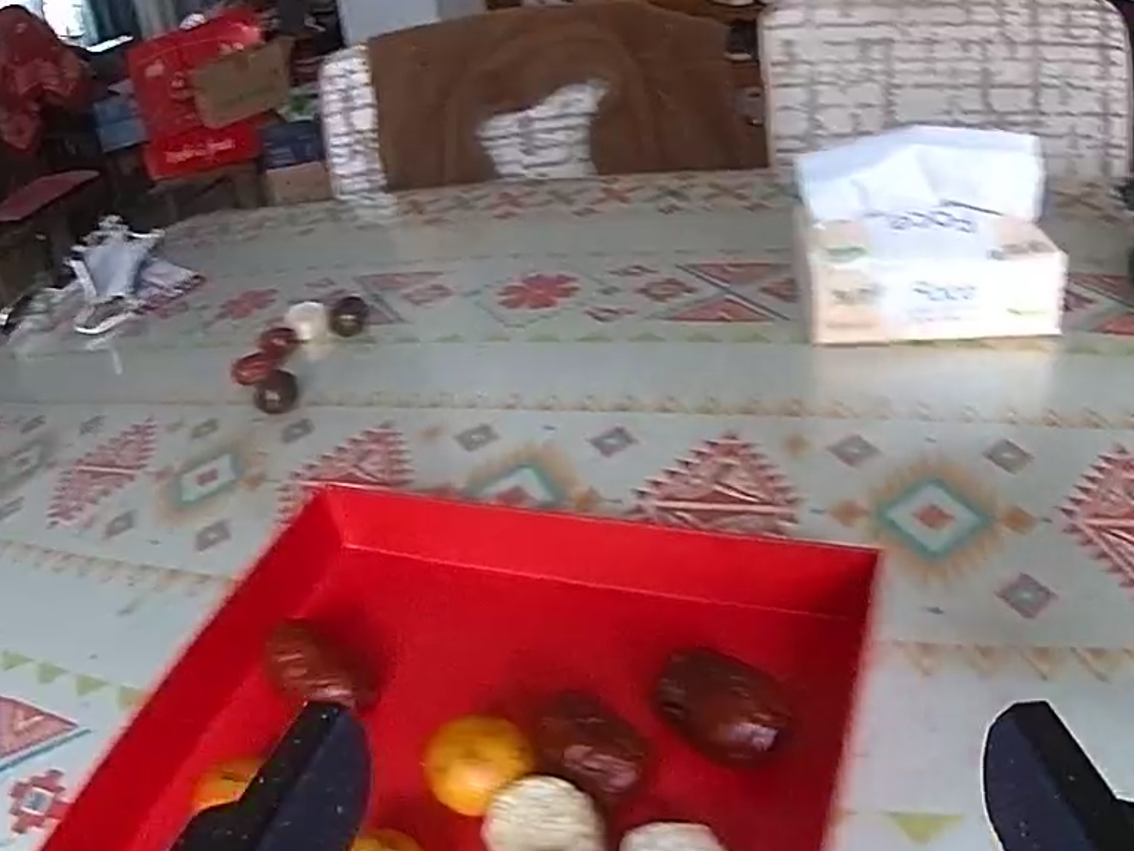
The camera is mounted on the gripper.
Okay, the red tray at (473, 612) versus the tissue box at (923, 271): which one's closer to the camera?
the red tray
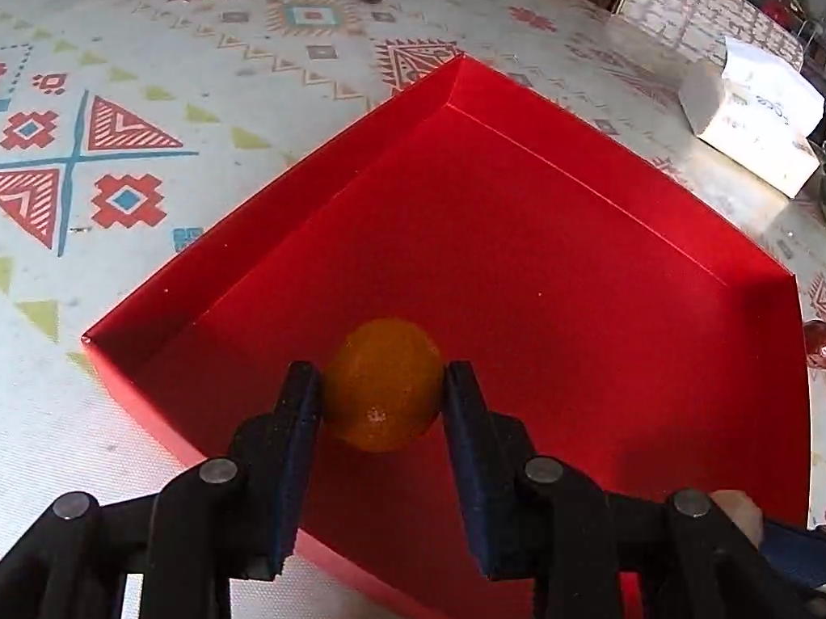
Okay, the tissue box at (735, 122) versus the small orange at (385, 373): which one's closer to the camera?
the small orange
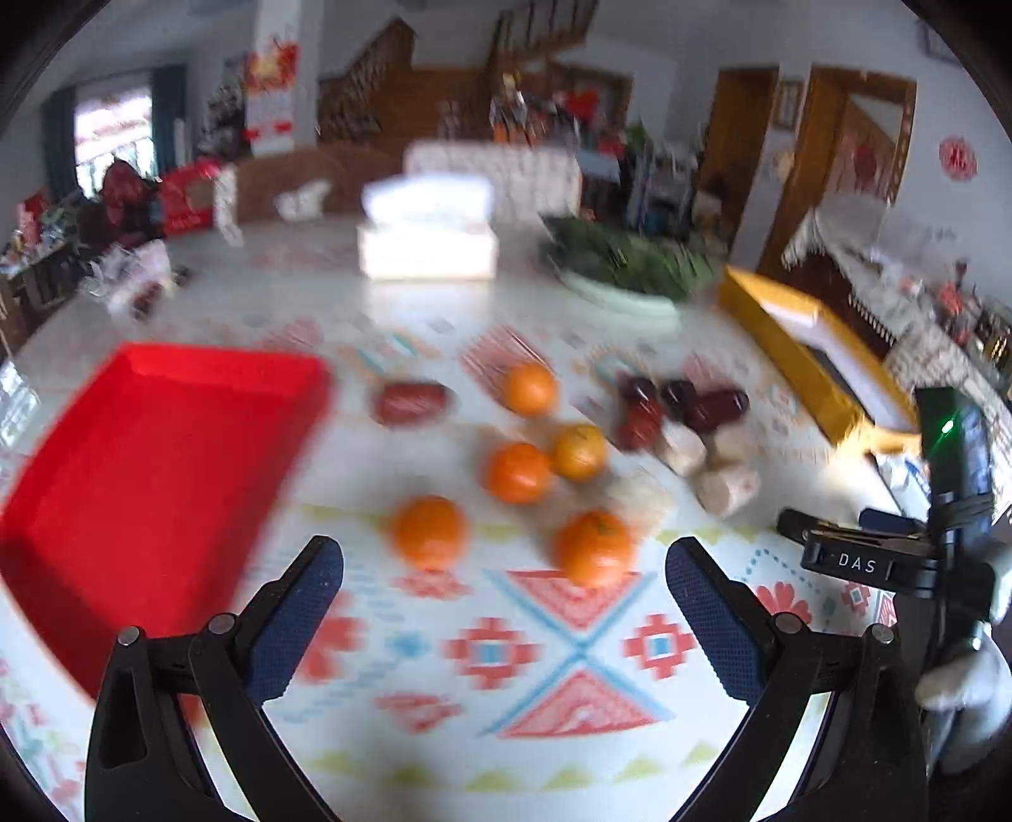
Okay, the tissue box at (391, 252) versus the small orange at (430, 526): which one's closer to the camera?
the small orange
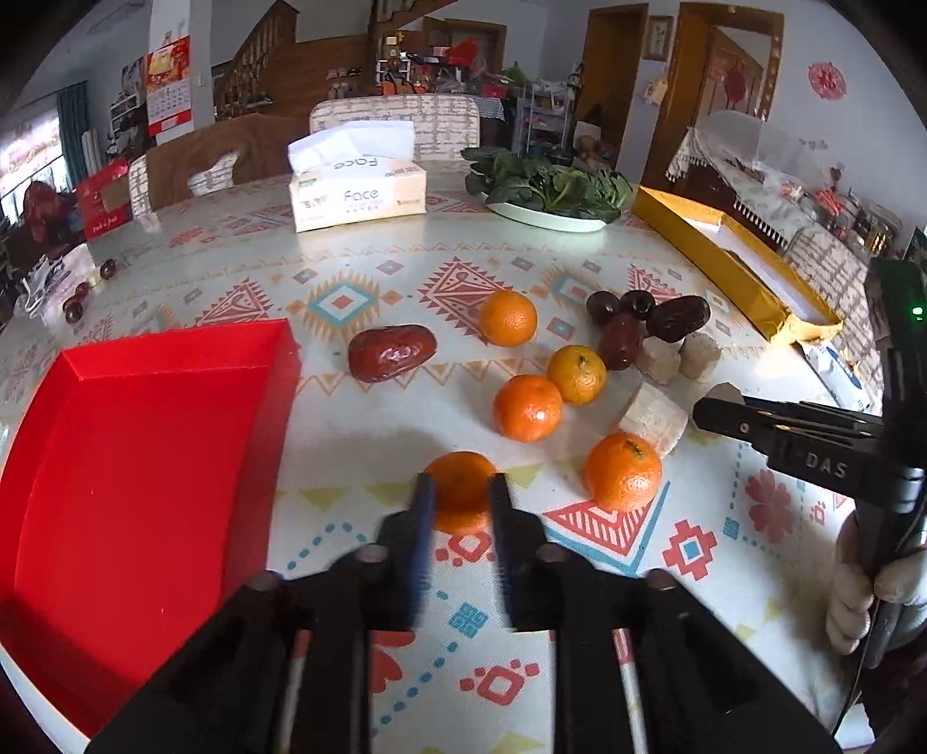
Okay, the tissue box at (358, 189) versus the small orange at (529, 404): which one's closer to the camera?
the small orange
